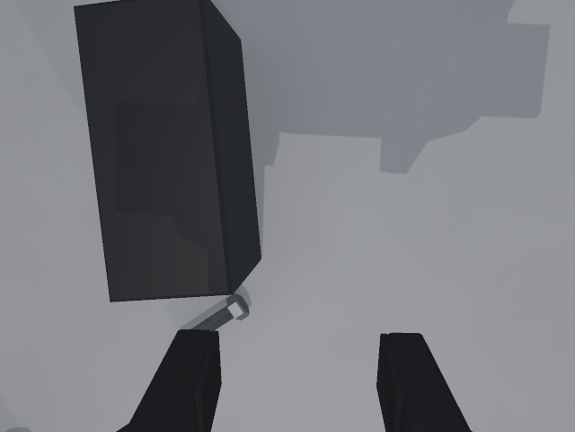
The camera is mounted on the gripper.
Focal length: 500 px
(1) which direction should the robot hand go, and how much, to face the block straight on
Report lengths in millimetres. Roughly is fine.
Solution: Jog 38 millimeters to the left and 42 millimeters up.
(2) How far left or right should I steer the arm to line up with the bolt? Report lengths in millimetres. Roughly is fine.
Solution: 29 millimeters to the left, more or less.
(3) Hand frame: the surface at 340,153's up/down offset from the tool axis? Report lengths in millimetres. Roughly is fine.
Solution: 28 millimeters up in the wrist view.
(4) How far sideways, vertically and forward or back is the surface at 114,279 from the tool tip? Report lengths in millimetres. Roughly is fine.
Solution: It needs 55 millimeters to the left, 4 millimeters up and 31 millimeters forward.
(5) From the wrist camera, does the surface at 340,153 show up left or right of the gripper?
Solution: Easy: right.
